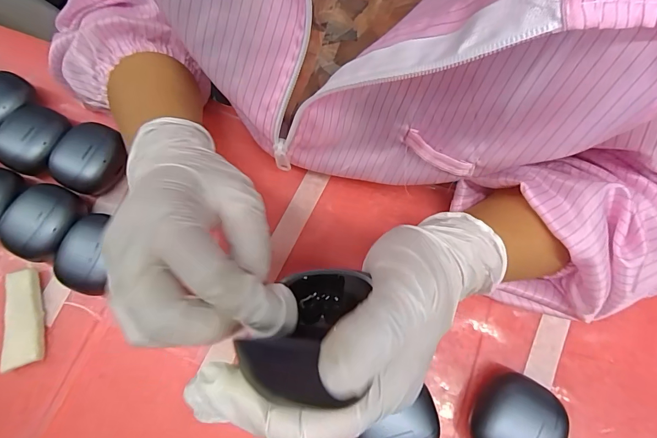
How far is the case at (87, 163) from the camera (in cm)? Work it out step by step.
Opposite edges: (49, 158), (126, 158)
Real span ~ 6.3 cm
Apparent span = 126 - 49 = 77 px
Focal length ~ 360 px
Distance from the camera = focal length * real span / apparent span = 360 * 6.3 / 77 = 29.5 cm
